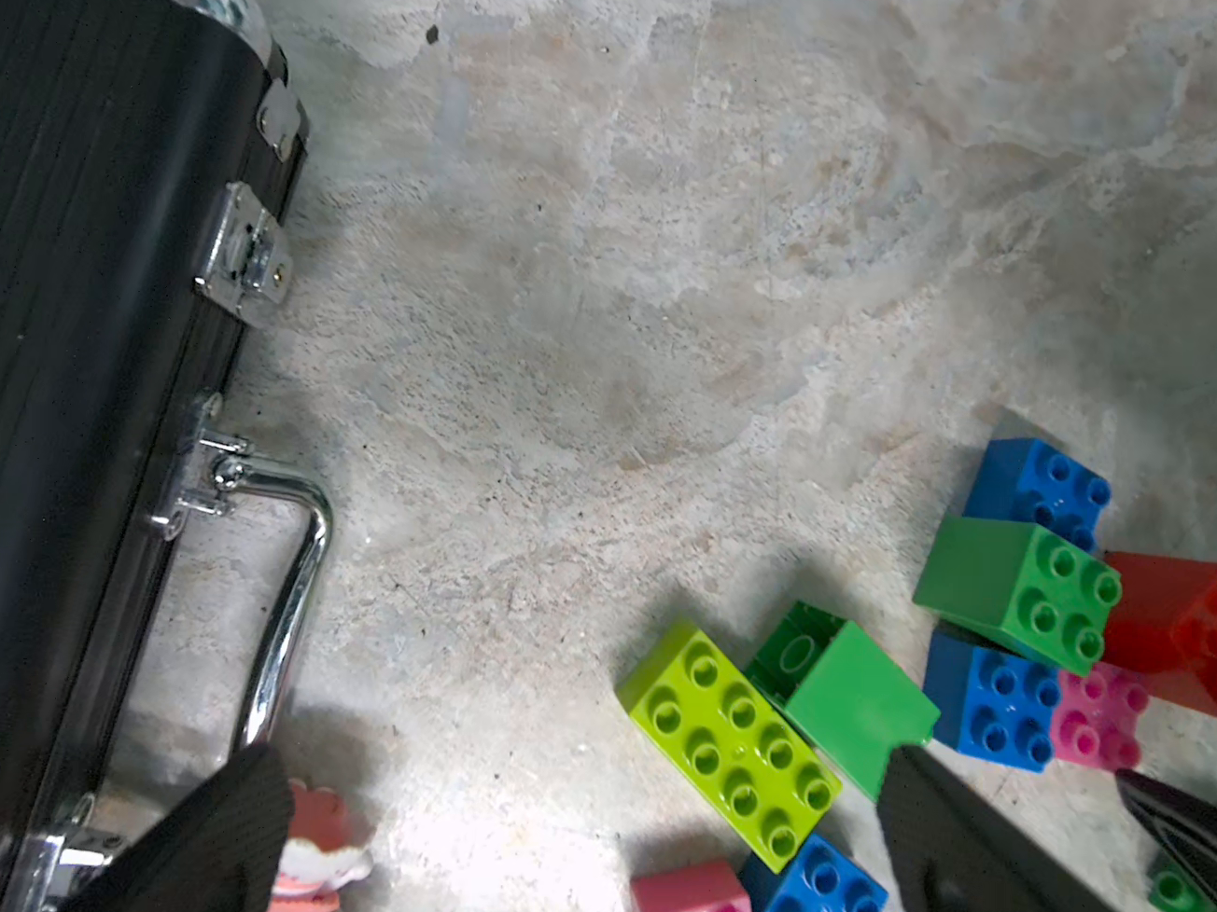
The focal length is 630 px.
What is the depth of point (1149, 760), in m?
0.228
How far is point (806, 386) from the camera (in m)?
0.218
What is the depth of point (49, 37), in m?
0.129
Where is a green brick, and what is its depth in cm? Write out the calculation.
Location: (691, 701)
Opposite edges: (690, 781), (771, 706)
Size in the image = √((771 − 690)² + (781 − 706)²) = 110 px
Actual size ≈ 3.1 cm
Distance from the camera = focal length × actual size ÷ size in the image = 630 × 3.1 ÷ 110 = 17.8 cm
